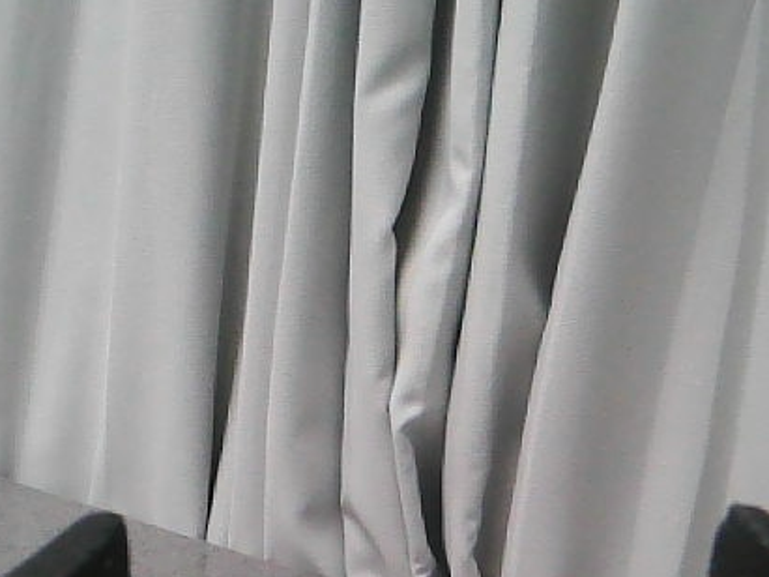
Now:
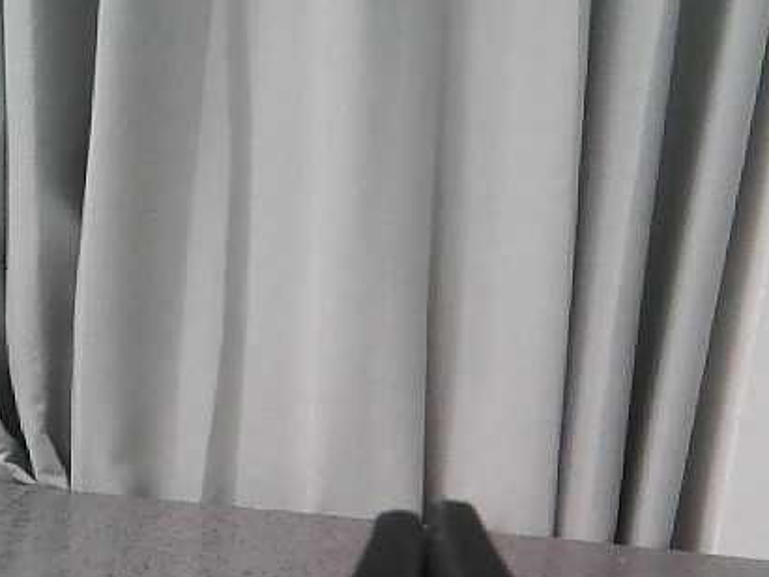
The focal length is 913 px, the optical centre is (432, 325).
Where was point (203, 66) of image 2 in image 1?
[720, 118]
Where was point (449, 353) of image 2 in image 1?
out of view
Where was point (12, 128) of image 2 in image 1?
[489, 187]
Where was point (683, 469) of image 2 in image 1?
out of view
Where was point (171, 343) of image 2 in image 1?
[634, 466]
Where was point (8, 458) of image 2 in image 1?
out of view
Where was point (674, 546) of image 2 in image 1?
out of view
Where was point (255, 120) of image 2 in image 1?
out of view
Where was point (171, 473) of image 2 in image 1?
out of view
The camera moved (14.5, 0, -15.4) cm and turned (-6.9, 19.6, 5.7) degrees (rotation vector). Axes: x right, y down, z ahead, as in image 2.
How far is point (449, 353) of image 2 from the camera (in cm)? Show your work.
Same point in image 1: out of view, so can't triangulate
Depth ≈ 76.0 cm
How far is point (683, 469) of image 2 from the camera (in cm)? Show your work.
Same point in image 1: out of view, so can't triangulate
Depth ≈ 76.0 cm
